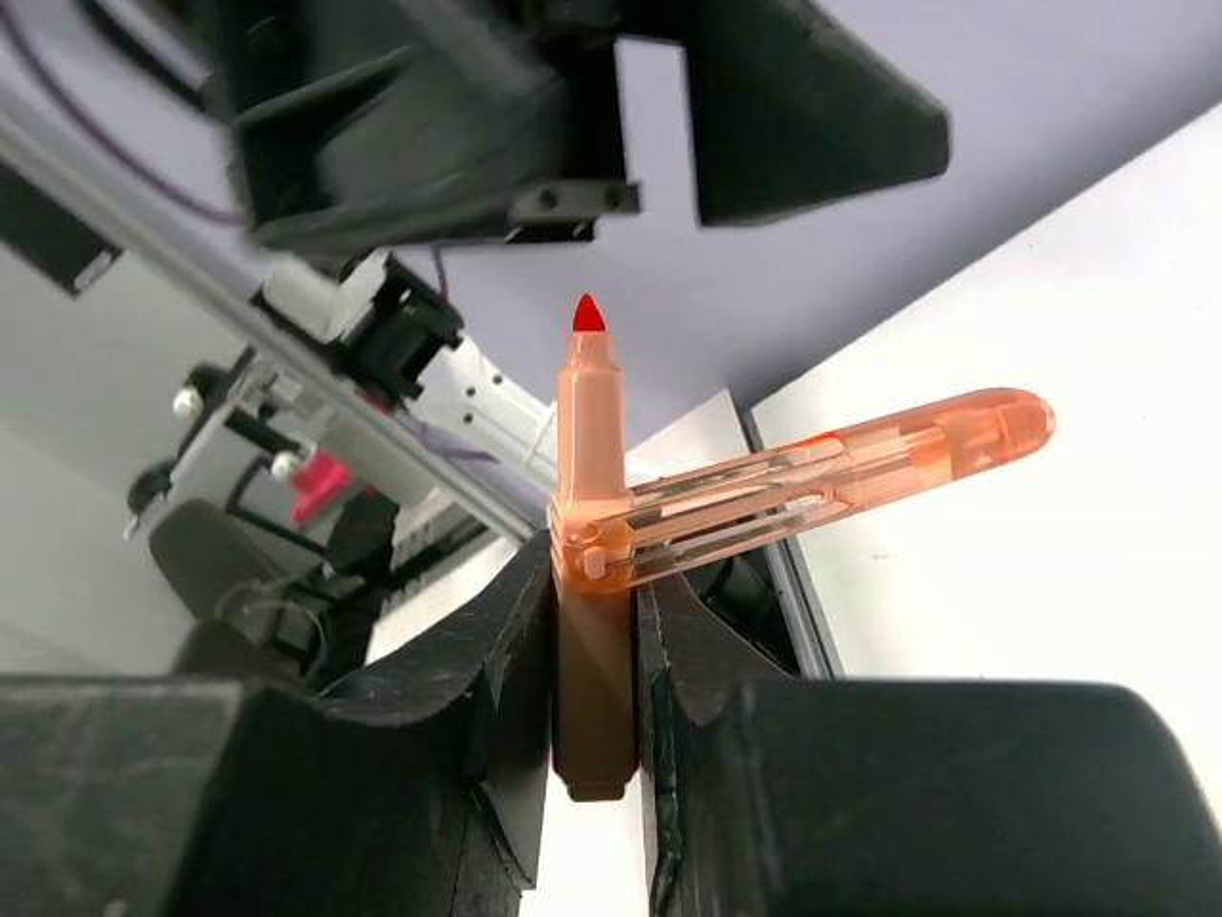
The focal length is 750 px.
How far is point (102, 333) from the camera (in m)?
2.20
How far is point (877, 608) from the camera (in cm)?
55.8
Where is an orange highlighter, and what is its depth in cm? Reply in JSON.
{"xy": [711, 514], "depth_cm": 11.3}
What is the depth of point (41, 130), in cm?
60.9
